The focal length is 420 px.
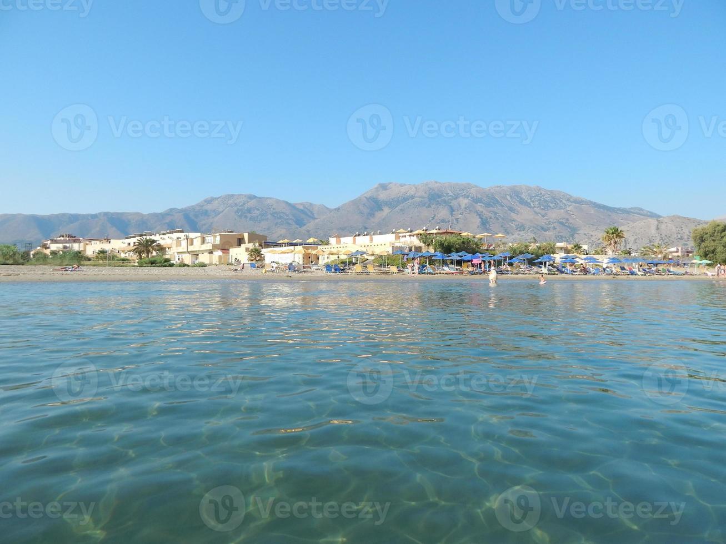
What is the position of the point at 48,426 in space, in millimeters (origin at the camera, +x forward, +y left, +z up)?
(4742, 3512, -1728)

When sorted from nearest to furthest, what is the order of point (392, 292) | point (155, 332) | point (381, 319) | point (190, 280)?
1. point (155, 332)
2. point (381, 319)
3. point (392, 292)
4. point (190, 280)

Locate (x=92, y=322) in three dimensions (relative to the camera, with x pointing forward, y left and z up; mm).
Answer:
(12938, 8243, -1549)

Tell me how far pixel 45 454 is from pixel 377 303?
15843mm

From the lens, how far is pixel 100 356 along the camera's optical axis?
27.2ft

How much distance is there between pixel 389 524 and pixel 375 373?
4.03 m

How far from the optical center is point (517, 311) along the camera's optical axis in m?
17.0

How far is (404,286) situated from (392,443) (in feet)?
94.8

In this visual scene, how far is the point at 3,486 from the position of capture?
136 inches

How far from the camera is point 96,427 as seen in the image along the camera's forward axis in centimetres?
474

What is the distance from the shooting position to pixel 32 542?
2.83m

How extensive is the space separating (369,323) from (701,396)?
27.8ft

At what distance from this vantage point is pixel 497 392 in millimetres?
6168

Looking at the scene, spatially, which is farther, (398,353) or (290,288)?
(290,288)

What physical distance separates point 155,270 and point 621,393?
5722 centimetres

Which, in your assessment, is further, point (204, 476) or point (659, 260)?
point (659, 260)

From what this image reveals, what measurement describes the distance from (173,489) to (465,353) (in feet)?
21.2

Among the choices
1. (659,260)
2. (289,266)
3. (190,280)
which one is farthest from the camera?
(659,260)

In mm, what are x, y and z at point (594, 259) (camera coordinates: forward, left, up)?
(66375, -36213, 1954)

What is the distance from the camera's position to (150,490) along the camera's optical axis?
3.45 m

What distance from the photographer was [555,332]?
11.8 m

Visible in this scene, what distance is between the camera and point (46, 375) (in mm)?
6898
